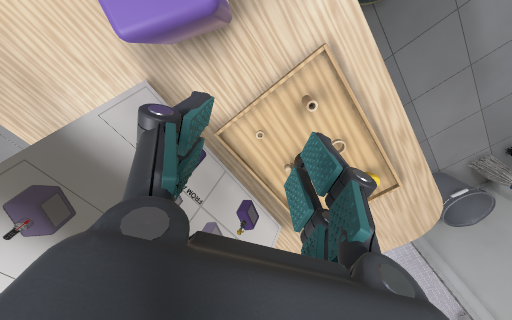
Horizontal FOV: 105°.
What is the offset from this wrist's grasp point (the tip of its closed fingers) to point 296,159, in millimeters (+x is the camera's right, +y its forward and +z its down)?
(80, 251, 1)

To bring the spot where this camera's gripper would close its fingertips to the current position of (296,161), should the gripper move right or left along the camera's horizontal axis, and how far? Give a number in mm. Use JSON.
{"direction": "right", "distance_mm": 80}

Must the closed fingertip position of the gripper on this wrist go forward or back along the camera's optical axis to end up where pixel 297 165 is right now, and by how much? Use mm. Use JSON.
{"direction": "forward", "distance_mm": 240}

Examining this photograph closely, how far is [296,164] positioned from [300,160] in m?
0.01

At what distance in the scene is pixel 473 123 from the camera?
1.18 m

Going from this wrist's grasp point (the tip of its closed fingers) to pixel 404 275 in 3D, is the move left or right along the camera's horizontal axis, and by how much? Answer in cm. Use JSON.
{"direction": "right", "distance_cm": 3.9}

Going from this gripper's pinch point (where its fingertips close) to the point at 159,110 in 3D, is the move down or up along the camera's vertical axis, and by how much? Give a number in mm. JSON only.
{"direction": "up", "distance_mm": 17}

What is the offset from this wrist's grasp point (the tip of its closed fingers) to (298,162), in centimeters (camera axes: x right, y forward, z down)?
(8.1, 23.7, 0.7)

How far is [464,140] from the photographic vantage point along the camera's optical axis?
1.24m

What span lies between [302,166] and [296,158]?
0.092 ft

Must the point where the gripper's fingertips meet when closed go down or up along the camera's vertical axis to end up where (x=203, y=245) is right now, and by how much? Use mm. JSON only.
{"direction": "down", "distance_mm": 20}

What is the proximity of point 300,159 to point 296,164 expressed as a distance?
0.01 meters

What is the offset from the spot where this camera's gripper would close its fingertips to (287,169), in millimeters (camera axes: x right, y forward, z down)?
(64, 260, 21)

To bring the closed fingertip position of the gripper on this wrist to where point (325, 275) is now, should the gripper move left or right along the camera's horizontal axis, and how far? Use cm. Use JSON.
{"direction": "right", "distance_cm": 1.7}

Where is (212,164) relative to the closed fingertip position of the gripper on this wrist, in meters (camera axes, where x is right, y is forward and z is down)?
(-0.082, 0.251, 0.011)

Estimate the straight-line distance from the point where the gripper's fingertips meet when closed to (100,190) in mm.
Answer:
239

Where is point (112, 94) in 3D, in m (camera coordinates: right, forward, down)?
(-0.247, 0.338, -0.113)

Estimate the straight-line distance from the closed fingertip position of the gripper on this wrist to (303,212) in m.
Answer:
0.05

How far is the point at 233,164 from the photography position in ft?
1.33

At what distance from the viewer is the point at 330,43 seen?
29.8cm
